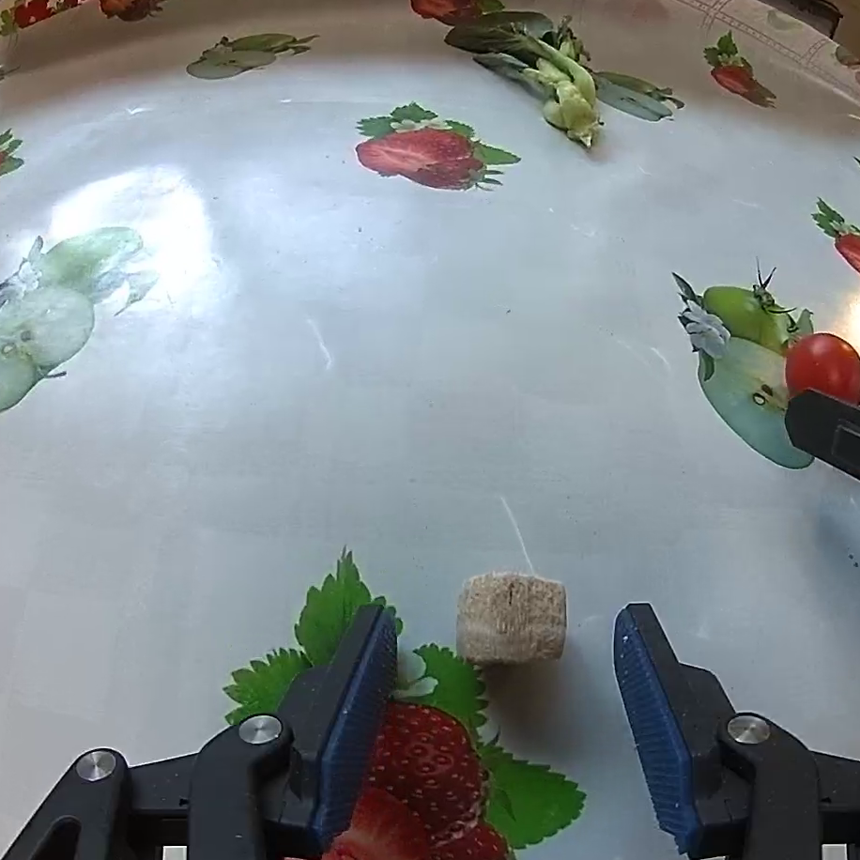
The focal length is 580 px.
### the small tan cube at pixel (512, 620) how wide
2.2 centimeters

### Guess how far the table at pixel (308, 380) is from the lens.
15.8 centimeters

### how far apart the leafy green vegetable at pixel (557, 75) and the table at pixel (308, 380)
24.6 centimeters

